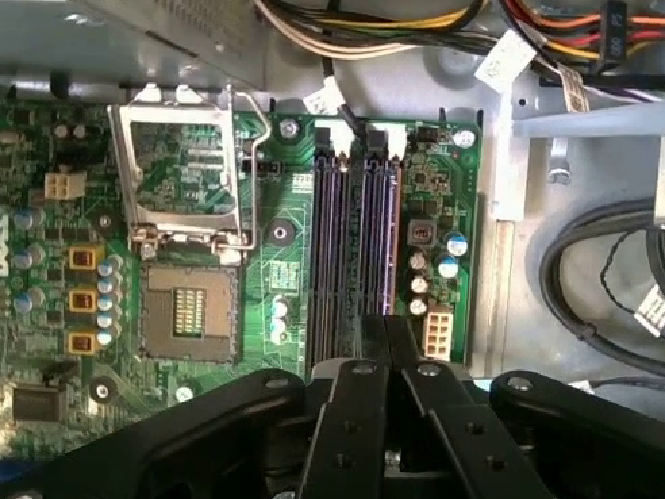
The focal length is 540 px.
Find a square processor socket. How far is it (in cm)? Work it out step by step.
Location: (191, 302)
Opposite edges: (142, 313), (235, 315)
Size in pixels = sqrt((235 - 142)^2 + (315 - 313)^2) = 93 px
Actual size: about 4.0 cm
Distance = focal length * actual size / size in pixels = 540 * 4.0 / 93 = 23.2 cm
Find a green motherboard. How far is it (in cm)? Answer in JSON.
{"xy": [58, 336], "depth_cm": 23.1}
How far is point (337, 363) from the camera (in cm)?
12.7
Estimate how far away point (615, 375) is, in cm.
23.7
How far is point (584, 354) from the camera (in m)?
0.239
